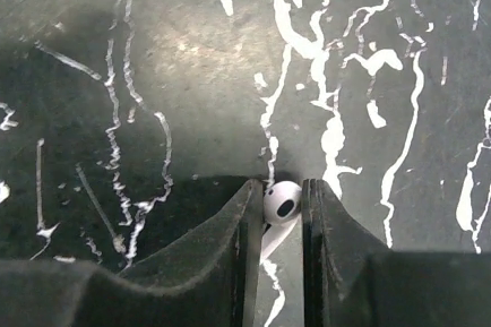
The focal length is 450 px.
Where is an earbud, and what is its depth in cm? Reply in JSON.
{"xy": [282, 198], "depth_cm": 15.5}
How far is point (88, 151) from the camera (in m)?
0.130
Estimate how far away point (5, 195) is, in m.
0.123
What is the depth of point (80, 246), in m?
0.133
